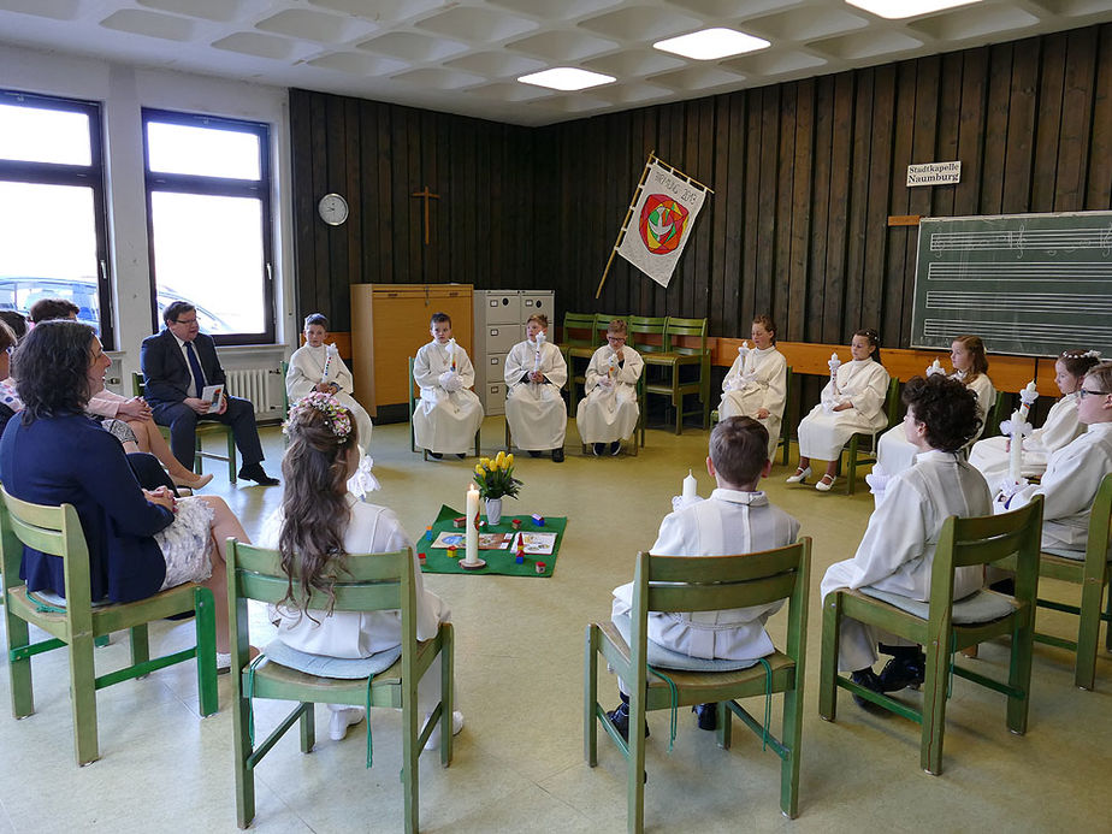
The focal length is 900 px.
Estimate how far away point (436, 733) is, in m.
2.826
